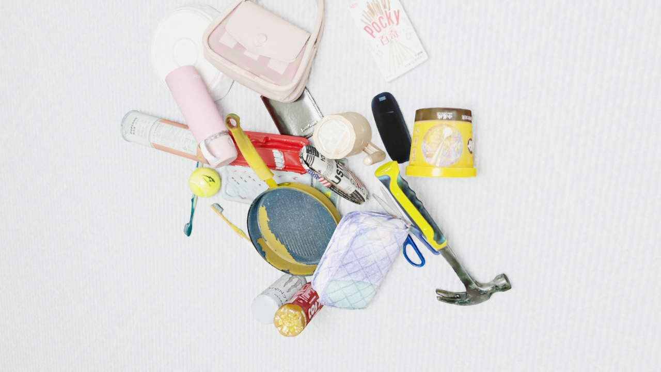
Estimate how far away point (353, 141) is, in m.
0.82
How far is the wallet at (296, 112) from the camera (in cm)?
93.3
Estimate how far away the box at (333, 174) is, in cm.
86.7
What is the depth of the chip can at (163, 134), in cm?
100.3
